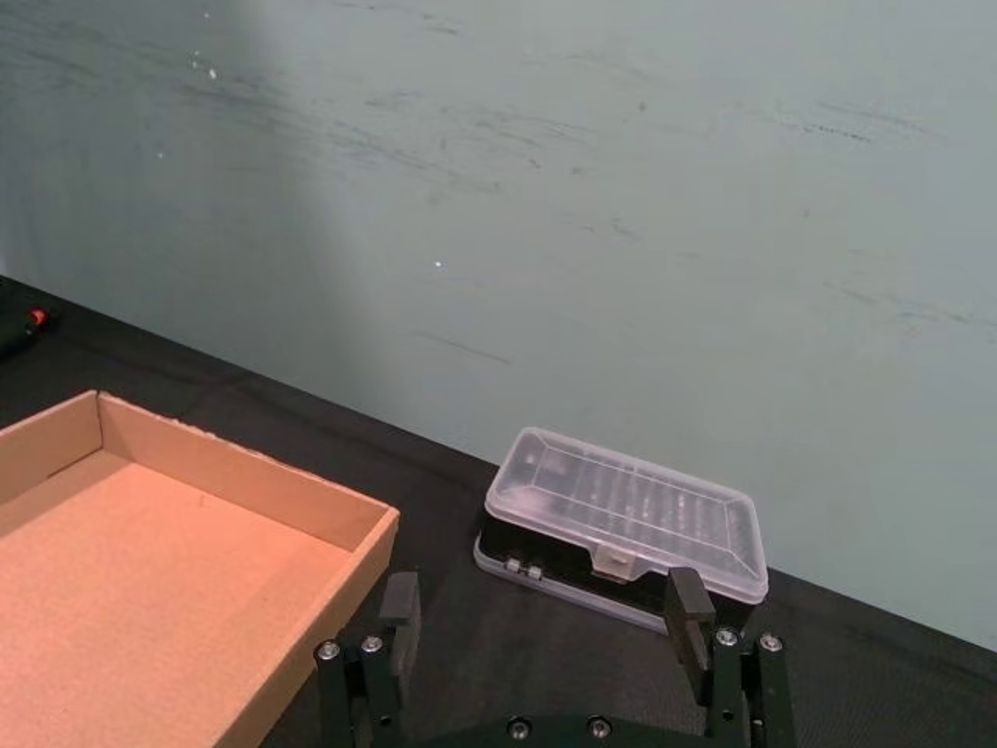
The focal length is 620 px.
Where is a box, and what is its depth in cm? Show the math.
Location: (589, 522)
Opposite edges: (488, 493), (767, 582)
Apparent size = √((767 − 488)² + (582 − 493)²) = 293 px
Physical size ≈ 15.5 cm
Depth = focal length × physical size ÷ apparent size = 620 × 15.5 ÷ 293 = 32.8 cm
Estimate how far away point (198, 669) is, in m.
0.261
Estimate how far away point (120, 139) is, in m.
0.788
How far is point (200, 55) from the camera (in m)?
0.704
